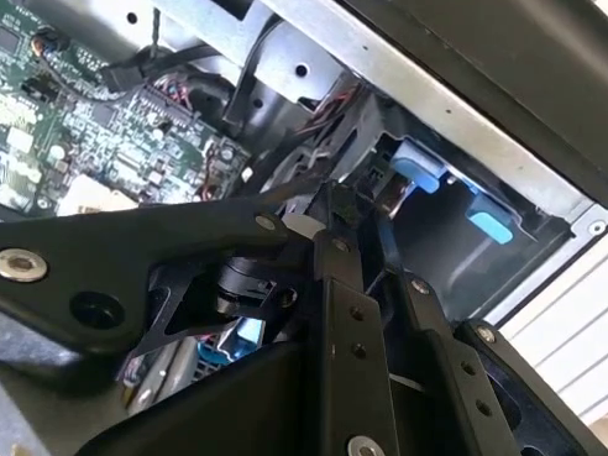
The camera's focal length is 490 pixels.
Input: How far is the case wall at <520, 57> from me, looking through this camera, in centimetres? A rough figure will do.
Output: Approx. 12 centimetres.
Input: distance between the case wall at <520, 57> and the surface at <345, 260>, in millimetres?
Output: Approx. 69 millimetres.
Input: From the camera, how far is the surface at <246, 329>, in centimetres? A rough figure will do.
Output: Approx. 18 centimetres.
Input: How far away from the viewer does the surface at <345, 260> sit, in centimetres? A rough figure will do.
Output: Approx. 12 centimetres.
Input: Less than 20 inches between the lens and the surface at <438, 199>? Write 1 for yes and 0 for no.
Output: 1
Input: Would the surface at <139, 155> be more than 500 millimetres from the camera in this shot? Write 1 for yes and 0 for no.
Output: 0
